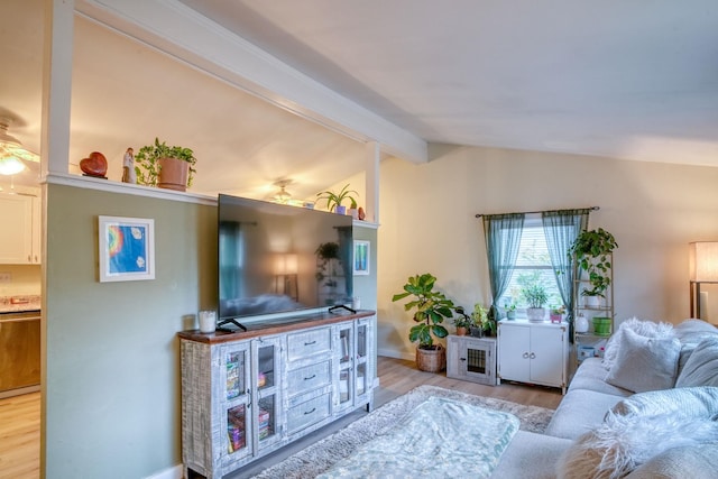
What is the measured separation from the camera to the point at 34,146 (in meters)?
3.54

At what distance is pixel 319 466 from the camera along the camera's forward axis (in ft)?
8.28

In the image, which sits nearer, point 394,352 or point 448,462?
point 448,462

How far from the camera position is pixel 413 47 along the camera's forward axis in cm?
236

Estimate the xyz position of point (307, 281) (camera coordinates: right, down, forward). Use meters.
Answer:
(-0.43, 0.35, 3.23)

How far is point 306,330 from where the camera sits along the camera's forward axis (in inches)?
114

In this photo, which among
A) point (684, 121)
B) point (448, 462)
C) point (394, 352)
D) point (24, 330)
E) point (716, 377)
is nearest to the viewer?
point (448, 462)

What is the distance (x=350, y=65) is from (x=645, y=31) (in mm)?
1795

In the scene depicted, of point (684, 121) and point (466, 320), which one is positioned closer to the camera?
point (684, 121)

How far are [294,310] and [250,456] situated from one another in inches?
41.5

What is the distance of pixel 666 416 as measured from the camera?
1.24 m

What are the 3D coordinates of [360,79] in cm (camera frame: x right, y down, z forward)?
(1, -129, 310)

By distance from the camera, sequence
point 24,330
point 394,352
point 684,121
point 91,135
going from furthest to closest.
point 394,352
point 24,330
point 91,135
point 684,121

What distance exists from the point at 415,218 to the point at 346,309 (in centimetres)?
227

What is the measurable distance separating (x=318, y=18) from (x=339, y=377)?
2.60 metres

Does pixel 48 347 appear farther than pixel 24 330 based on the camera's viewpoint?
No

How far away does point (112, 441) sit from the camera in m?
2.12

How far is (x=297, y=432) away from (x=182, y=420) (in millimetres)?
798

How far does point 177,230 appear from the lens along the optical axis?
2459mm

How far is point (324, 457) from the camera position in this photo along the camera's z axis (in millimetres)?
2645

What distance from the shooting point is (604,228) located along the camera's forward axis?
4.16m

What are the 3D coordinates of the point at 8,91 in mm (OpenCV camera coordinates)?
(-2451, -1035, 2693)

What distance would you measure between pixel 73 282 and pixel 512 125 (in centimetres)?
351
